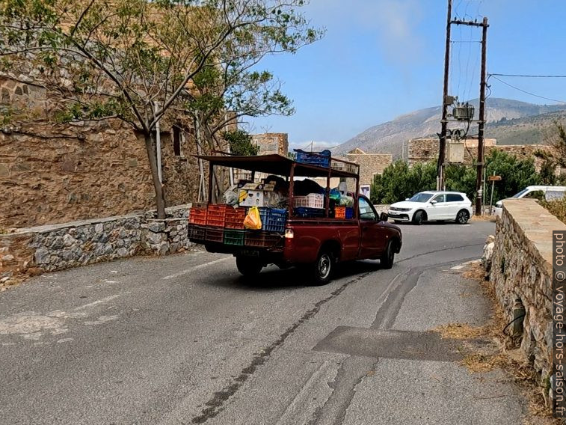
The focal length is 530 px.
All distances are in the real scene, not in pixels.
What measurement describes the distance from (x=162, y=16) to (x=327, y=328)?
11028 millimetres

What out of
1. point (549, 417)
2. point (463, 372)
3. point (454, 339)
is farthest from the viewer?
point (454, 339)

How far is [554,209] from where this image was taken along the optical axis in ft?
31.9

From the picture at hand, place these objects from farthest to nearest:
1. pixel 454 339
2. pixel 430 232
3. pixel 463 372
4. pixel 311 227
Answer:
pixel 430 232
pixel 311 227
pixel 454 339
pixel 463 372

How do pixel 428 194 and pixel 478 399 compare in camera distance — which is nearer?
pixel 478 399

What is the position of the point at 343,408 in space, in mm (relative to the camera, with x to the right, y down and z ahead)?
(480, 1555, 4212)

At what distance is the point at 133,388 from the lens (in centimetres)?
449

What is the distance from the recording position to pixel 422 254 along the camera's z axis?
48.6ft

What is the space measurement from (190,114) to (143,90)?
260 centimetres

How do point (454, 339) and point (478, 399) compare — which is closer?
point (478, 399)

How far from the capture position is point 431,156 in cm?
4421

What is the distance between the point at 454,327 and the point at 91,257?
715cm

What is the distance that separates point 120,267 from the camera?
1037 centimetres

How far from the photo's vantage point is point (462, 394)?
14.7 feet

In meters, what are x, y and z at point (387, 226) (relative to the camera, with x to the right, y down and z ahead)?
(2.32, 0.31, 11.80)

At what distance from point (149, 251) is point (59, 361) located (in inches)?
273

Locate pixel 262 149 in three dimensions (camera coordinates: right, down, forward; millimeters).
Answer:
(-1429, -4309, 36207)

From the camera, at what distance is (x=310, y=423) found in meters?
3.95

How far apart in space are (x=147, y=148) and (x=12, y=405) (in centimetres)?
904

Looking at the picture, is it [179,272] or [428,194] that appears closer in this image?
[179,272]

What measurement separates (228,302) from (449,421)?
14.3 ft

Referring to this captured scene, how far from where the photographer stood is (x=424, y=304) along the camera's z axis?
26.4 feet

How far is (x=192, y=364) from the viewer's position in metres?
5.13
